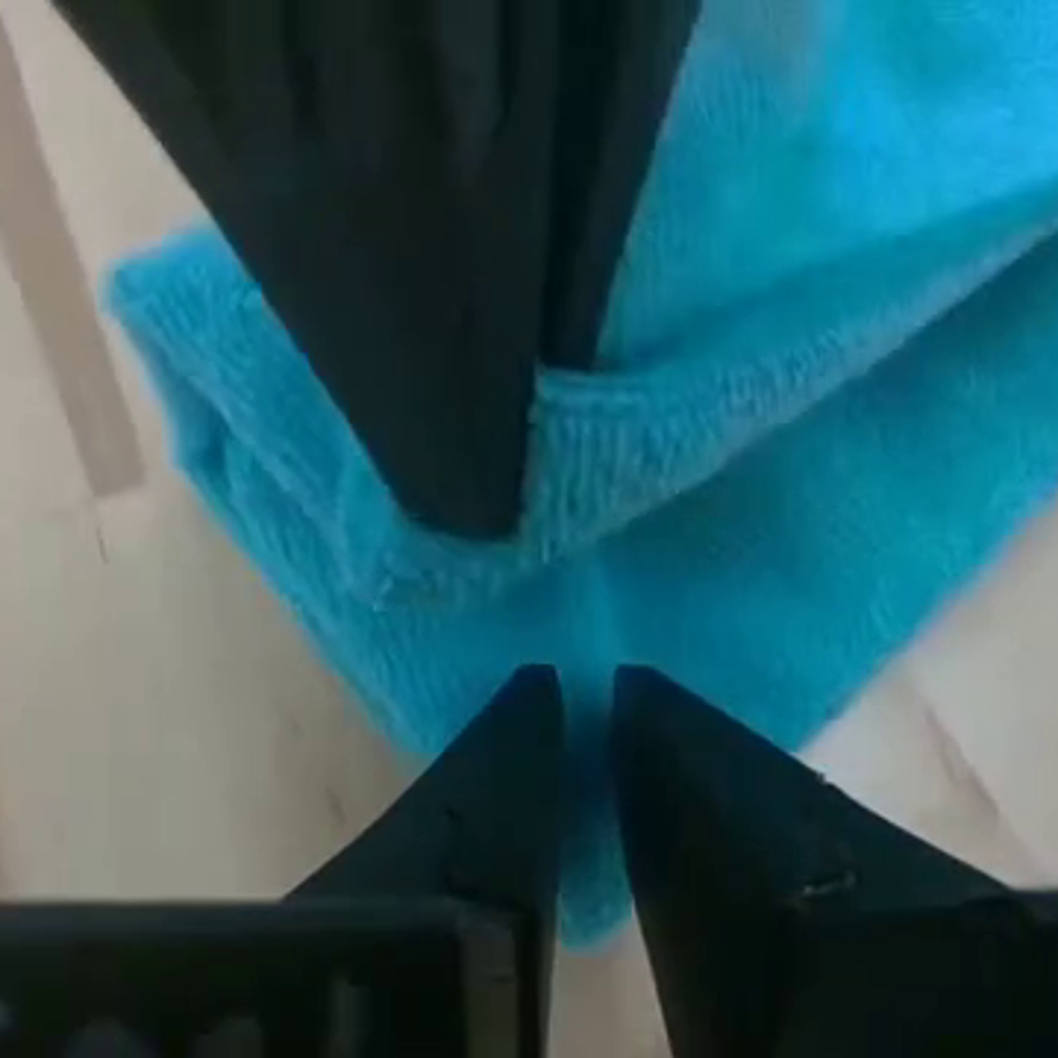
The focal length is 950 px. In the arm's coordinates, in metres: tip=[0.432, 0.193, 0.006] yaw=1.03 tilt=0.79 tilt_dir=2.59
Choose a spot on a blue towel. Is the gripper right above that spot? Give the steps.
Blue towel: pixel (977, 192)
Where the gripper would land: (566, 739)
Gap right in the image ≈ 0.069 m
Gap up in the image ≈ 0.086 m
Image right, in the arm's axes = (cos(yaw), sin(yaw)) = (cos(1.03), sin(1.03)) = (0.515, 0.857)
Image up, in the arm's axes = (-sin(yaw), cos(yaw)) = (-0.857, 0.515)
Move = gap right * image right + gap up * image up = 0.069 * (0.515, 0.857) + 0.086 * (-0.857, 0.515) = (-0.038, 0.103) m
Target = tip + move = (0.432, 0.193) + (-0.038, 0.103) = (0.394, 0.296) m
Length of the move = sqrt((-0.038)^2 + 0.103^2) = 0.110 m
Lined up (within 0.02 m)? 0.110 >= 0.02, so no
